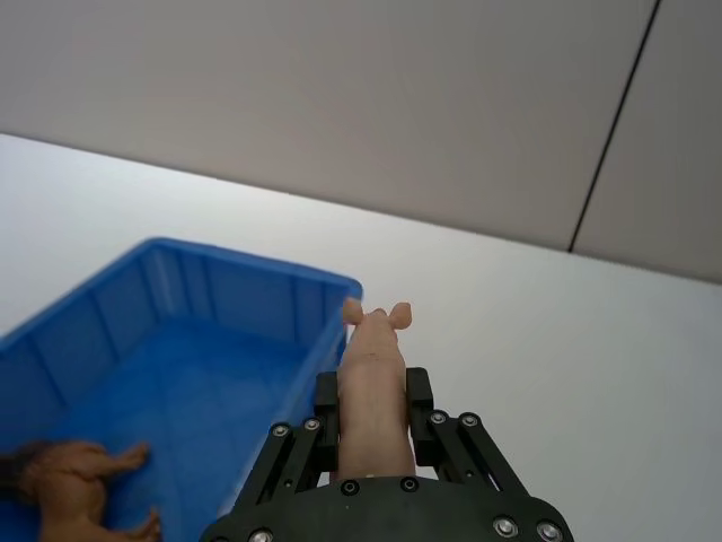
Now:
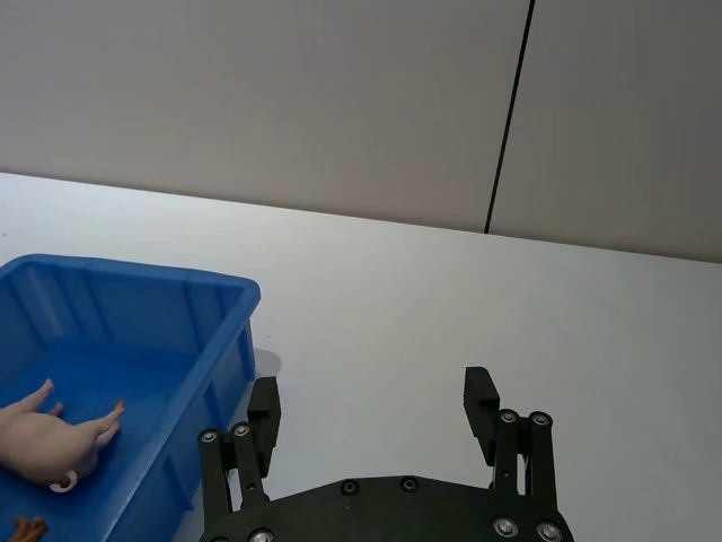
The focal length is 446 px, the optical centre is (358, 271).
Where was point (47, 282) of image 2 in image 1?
[169, 264]
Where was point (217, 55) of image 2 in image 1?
[323, 62]
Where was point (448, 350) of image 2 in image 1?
[531, 366]
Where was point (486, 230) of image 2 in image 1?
[571, 249]
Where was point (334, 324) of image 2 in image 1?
[419, 328]
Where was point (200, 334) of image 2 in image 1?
[299, 325]
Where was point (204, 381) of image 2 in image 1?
[317, 370]
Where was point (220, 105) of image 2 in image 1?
[320, 108]
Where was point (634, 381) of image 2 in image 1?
out of view
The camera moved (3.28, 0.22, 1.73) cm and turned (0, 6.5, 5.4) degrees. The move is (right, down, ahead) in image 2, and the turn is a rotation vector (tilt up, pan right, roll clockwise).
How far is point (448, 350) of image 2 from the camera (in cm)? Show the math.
Same point in image 1: (531, 366)
Lens distortion: small
Corrected for the turn = (531, 366) rotated by (0, -6.5, -5.4) degrees = (483, 349)
Shift in x = 483 - 448 = 35 px
Pixels from centre = 483 - 358 = 125 px
Depth = (focal length * move right - pixels from centre * move ahead) / shift = (446 * 3.28 - 125 * 1.73) / 35 = (1462.88 - 216.25) / 35 = 1246.63 / 35 = 35.6 cm
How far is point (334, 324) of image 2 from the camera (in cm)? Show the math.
Same point in image 1: (419, 328)
Lens distortion: small
Corrected for the turn = (419, 328) rotated by (0, -6.5, -5.4) degrees = (373, 324)
Shift in x = 373 - 334 = 39 px
Pixels from centre = 373 - 358 = 15 px
Depth = (focal length * move right - pixels from centre * move ahead) / shift = (446 * 3.28 - 15 * 1.73) / 39 = (1462.88 - 25.95) / 39 = 1436.93 / 39 = 36.8 cm
